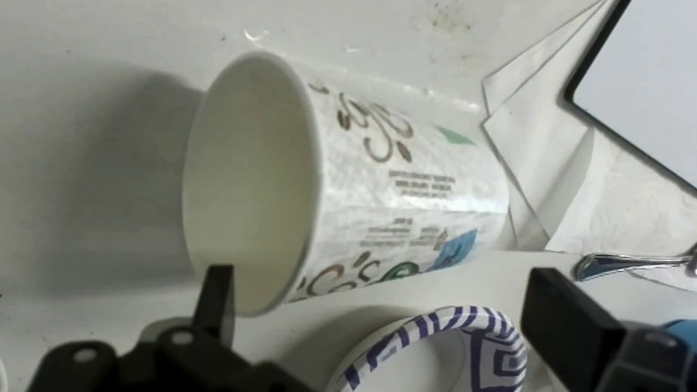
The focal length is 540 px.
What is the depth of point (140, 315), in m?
0.245
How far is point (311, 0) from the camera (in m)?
0.208
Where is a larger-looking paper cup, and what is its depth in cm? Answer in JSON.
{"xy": [345, 198], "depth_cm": 15.3}
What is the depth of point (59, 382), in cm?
9.9
